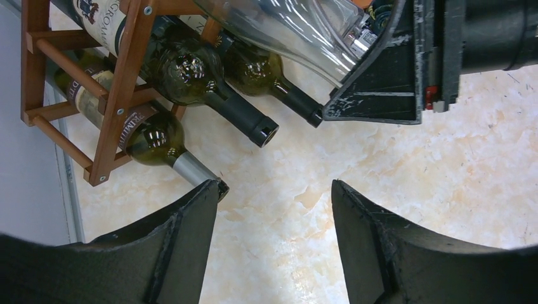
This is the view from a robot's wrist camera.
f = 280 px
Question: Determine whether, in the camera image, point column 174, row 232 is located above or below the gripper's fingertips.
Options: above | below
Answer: below

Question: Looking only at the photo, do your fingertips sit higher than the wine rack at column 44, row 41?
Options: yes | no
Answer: no

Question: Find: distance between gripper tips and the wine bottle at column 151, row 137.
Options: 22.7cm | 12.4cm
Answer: 22.7cm

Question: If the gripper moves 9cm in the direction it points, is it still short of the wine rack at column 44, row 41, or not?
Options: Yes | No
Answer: Yes

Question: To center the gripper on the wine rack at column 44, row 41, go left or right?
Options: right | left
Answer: left

